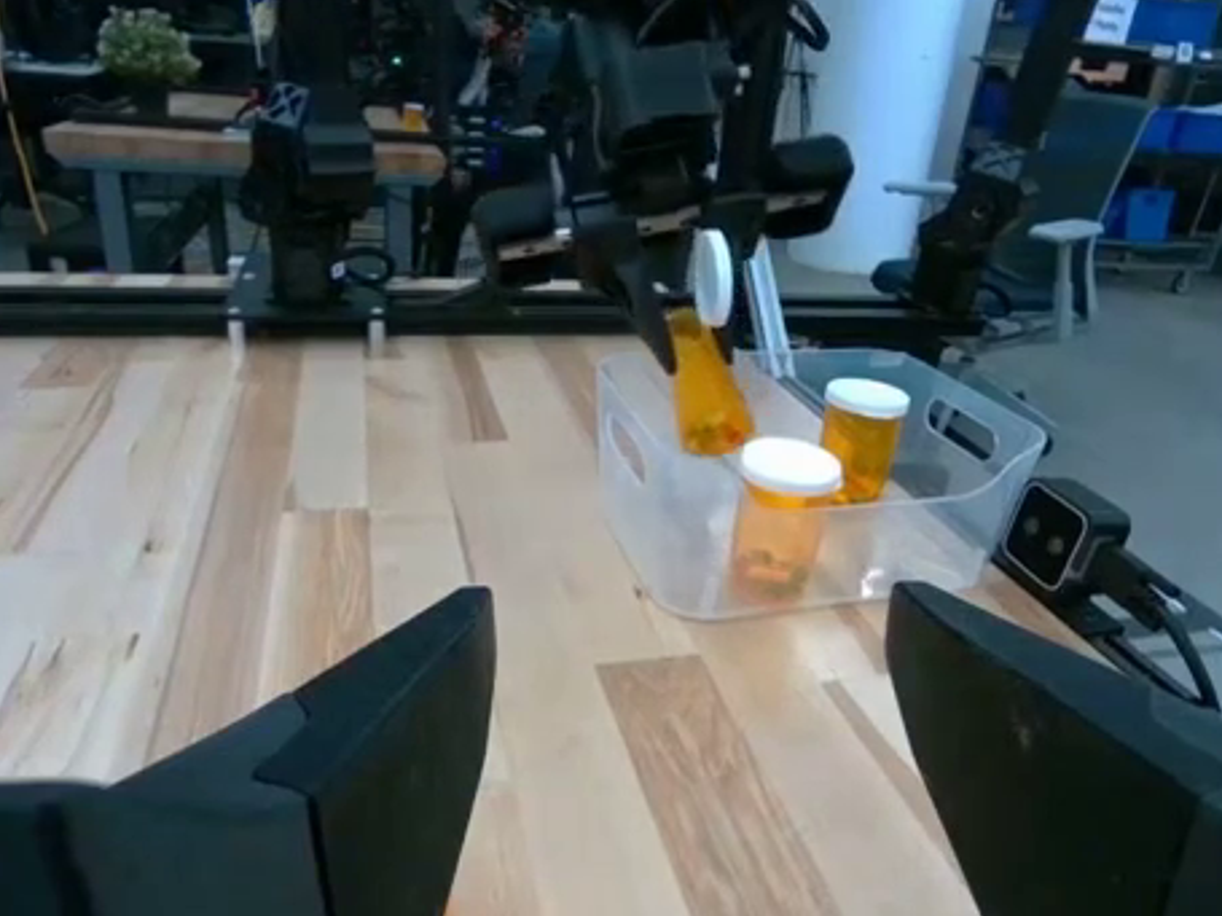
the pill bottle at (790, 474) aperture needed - 3.7 cm
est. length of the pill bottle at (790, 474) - 7.6 cm
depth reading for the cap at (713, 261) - 41.3 cm
